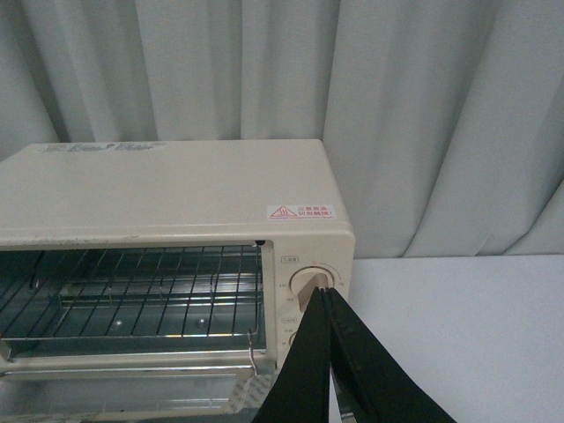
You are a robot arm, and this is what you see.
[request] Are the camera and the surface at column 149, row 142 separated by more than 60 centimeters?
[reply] no
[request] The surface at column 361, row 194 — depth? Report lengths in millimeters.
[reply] 479 millimeters
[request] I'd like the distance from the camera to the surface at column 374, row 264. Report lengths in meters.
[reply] 0.547 meters
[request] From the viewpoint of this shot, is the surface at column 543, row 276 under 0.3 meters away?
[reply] no
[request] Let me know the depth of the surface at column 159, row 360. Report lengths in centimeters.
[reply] 34.0 centimeters
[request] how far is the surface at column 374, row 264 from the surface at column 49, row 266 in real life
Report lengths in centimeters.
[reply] 43.8 centimeters
